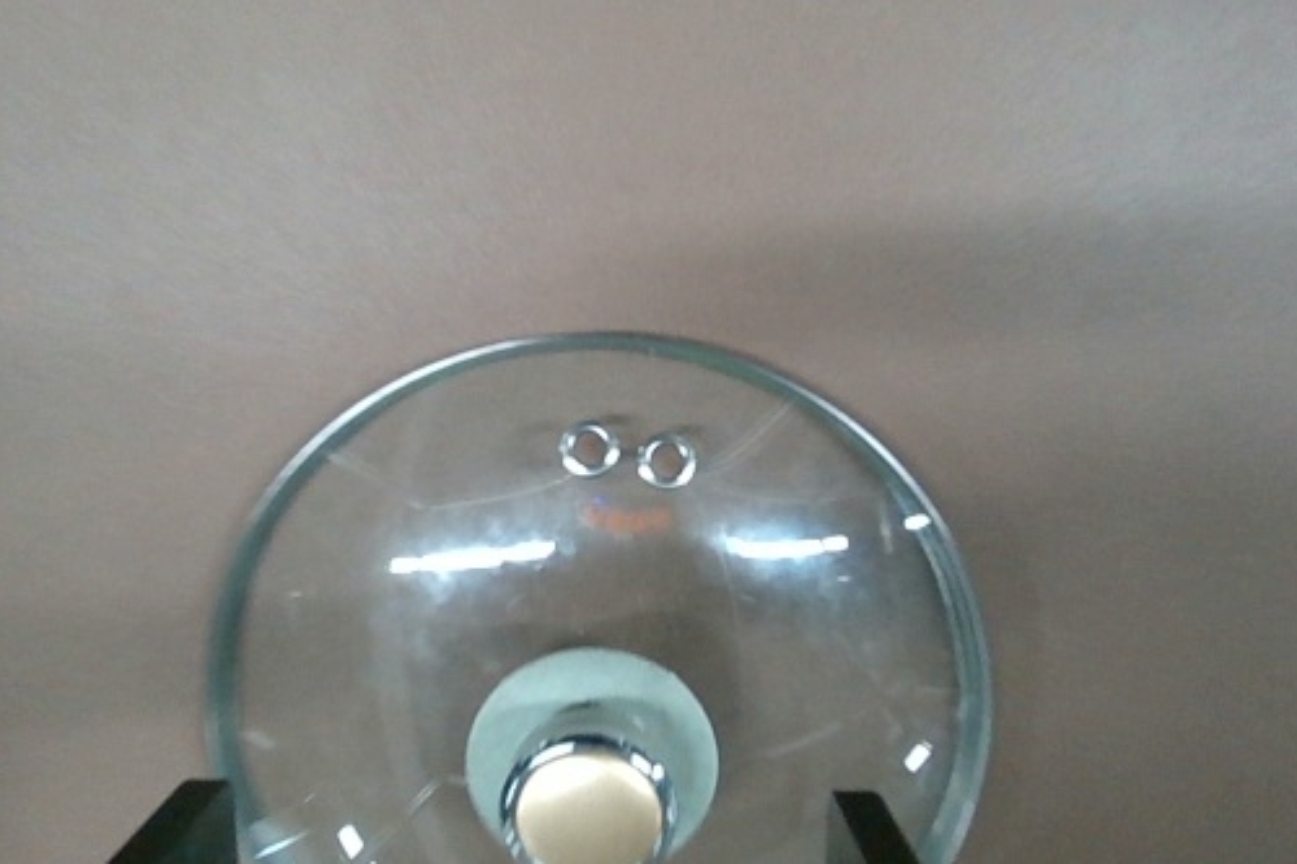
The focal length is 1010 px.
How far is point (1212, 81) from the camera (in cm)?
27.1
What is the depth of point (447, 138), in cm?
27.6
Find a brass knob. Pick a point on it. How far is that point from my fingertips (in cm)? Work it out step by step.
Where the fingertips would meet: at (533, 845), depth ≈ 16.4 cm
Brass knob: at (590, 810), depth ≈ 25.6 cm
Forward = object depth - fingertip depth = 25.6 - 16.4 = 9.2 cm
Right of the fingertips ≈ 0.9 cm
Down from the fingertips ≈ 2.6 cm
Straight-line distance = sqrt(forward^2 + right^2 + down^2) = sqrt(9.2^2 + 0.9^2 + 2.6^2) = 9.6 cm
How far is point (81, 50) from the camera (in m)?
0.272
